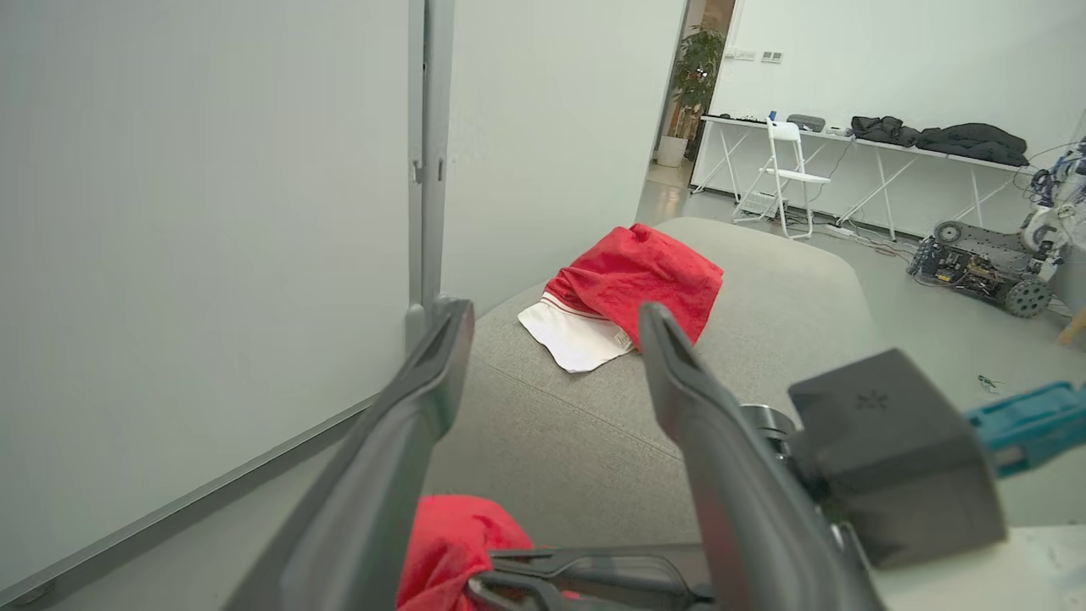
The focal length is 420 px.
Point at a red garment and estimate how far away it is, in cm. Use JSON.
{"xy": [639, 268], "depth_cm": 49.4}
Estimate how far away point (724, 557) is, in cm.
6.1
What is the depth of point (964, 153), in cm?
277.1
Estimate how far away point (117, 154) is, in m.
0.375
